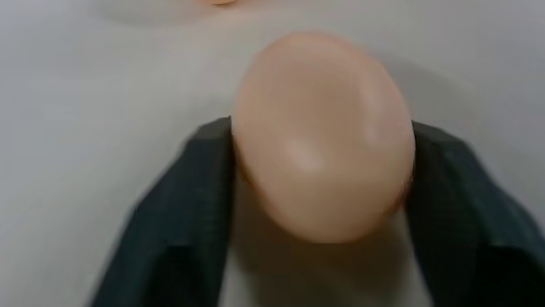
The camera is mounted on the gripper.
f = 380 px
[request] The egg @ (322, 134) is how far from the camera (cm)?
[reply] Roughly 8 centimetres.
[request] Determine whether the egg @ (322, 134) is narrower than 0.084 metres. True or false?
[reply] True.
